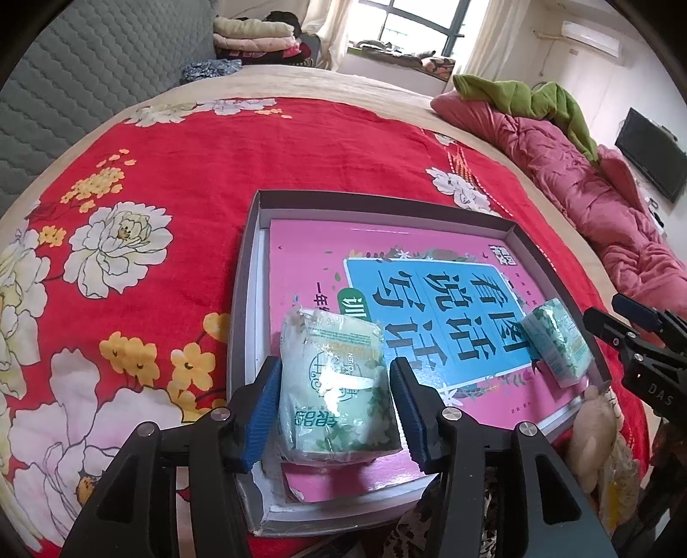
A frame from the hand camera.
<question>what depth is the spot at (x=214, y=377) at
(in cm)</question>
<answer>12.5 cm</answer>
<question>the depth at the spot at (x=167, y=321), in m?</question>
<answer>0.133 m</answer>
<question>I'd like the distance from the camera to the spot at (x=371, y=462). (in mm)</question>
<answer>113 mm</answer>
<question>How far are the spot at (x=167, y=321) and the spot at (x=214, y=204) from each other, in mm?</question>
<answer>120 mm</answer>
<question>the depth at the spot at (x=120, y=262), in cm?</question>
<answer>14.3 cm</answer>
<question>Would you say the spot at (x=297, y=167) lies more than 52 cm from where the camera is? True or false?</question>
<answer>False</answer>
